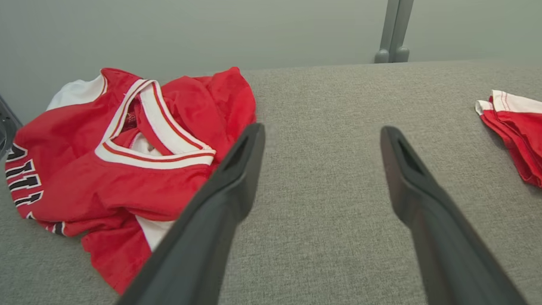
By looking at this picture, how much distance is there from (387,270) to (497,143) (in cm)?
18.8

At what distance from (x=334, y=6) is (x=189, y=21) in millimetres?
303

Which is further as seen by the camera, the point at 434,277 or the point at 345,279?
the point at 345,279

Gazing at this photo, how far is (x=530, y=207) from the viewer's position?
0.22 metres

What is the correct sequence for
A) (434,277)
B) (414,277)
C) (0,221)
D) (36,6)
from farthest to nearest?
(36,6), (0,221), (414,277), (434,277)

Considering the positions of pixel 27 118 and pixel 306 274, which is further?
pixel 27 118

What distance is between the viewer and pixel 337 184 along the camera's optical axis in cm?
25.7

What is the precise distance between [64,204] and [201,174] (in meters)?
0.10

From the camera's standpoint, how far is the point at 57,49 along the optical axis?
62.1 cm

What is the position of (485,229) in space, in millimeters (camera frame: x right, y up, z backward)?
(170, -63, -215)

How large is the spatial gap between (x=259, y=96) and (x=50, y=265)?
0.24m

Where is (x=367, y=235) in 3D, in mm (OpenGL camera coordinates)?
(75, -65, -226)

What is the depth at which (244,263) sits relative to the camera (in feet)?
0.72

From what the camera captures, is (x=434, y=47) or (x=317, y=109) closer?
(x=317, y=109)

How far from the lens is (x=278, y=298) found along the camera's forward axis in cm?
20.3

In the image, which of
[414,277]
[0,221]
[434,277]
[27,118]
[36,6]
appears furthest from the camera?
[27,118]

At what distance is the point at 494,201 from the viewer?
0.752 feet

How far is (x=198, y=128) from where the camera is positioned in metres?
0.28

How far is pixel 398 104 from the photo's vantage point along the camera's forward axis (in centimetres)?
32.7

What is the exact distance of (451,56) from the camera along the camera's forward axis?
2.134ft

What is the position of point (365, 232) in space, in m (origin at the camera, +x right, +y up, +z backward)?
(0.074, -0.063, -0.227)

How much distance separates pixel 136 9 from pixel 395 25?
21.15 inches
